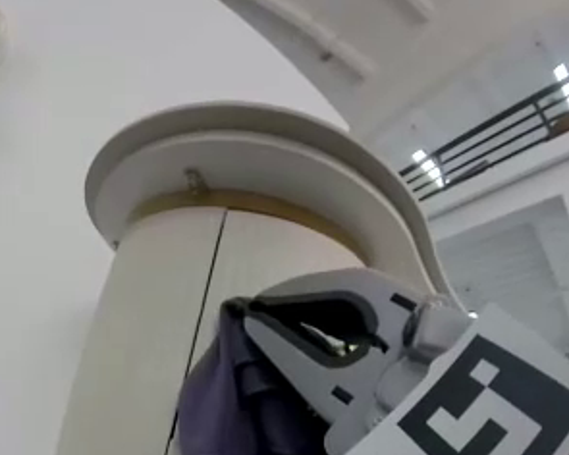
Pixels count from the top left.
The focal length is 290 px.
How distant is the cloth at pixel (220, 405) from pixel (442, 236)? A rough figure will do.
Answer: Approximately 11 feet.
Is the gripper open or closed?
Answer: Closed on something
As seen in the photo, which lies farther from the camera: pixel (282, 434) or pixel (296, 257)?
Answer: Pixel (296, 257).
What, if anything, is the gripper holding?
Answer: It is holding a piece of dark purple cloth.
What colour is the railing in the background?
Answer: The railing is black.
